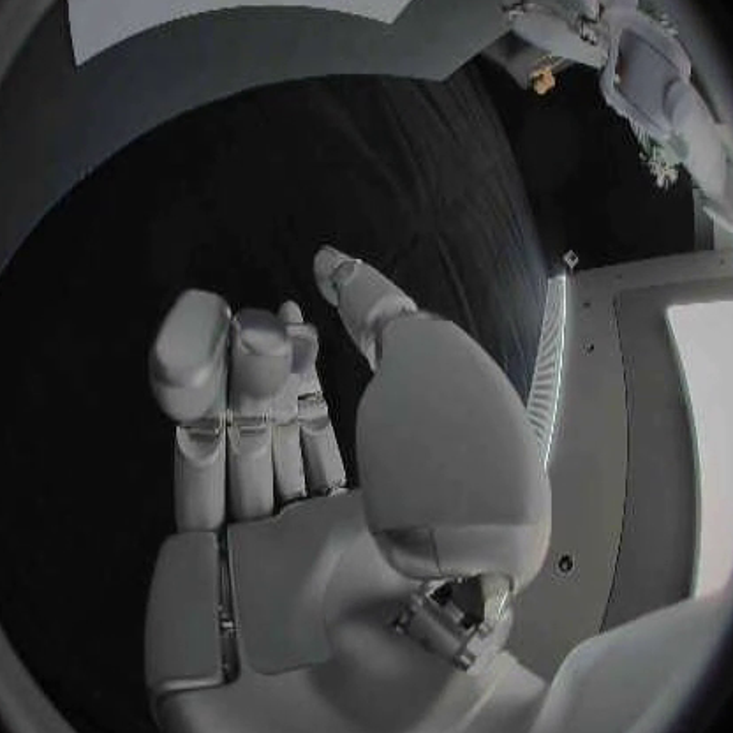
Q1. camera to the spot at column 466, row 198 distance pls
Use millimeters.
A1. ~1109 mm

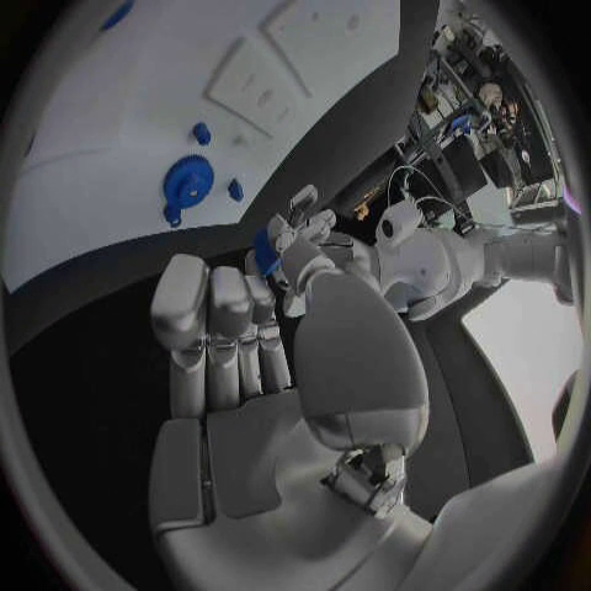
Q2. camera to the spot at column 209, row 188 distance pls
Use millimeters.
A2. ~174 mm

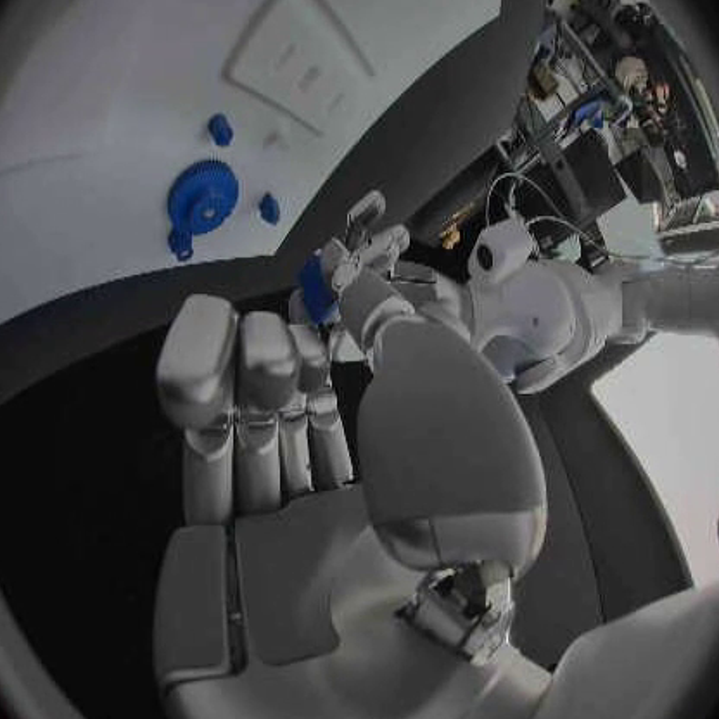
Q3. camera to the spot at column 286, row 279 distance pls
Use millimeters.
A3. ~433 mm

